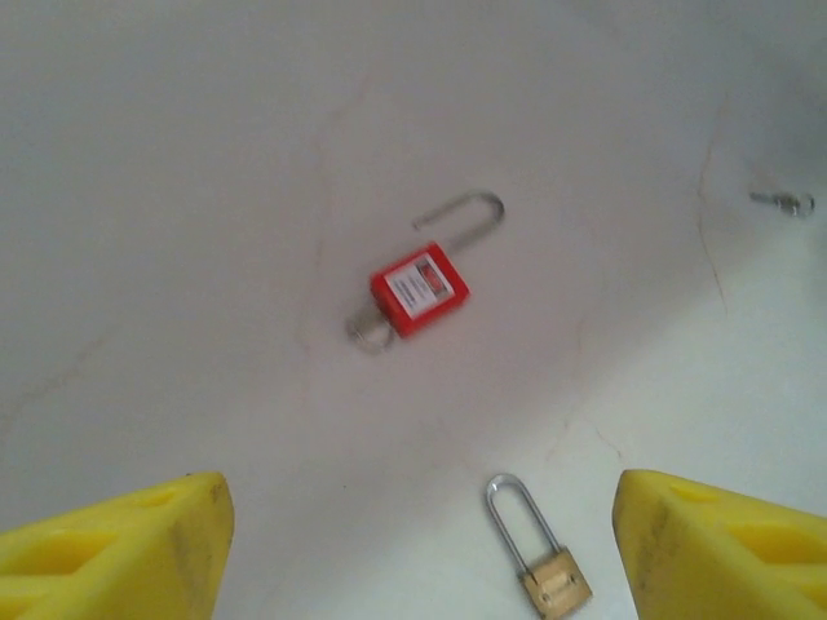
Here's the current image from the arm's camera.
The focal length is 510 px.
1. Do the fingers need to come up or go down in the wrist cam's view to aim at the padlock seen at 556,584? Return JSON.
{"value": "down"}
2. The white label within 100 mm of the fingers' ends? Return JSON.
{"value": false}
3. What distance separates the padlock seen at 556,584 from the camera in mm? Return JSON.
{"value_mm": 257}
